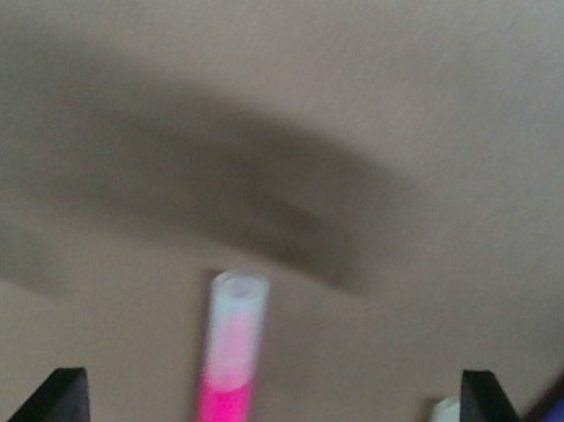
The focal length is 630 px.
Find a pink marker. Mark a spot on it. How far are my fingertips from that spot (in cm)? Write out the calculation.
Where the fingertips would meet: at (274, 410), depth ≈ 16.4 cm
Pink marker: at (238, 294), depth ≈ 18.9 cm
Ahead = object depth − fingertip depth = 18.9 − 16.4 = 2.5 cm
Right of the fingertips ≈ -1.2 cm
Down from the fingertips ≈ -2.6 cm
Straight-line distance = √(ahead² + right² + down²) = √(2.5² + (-1.2)² + (-2.6)²) = 3.8 cm
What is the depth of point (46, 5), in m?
0.15
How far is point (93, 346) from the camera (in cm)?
20.6
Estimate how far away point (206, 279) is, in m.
0.19
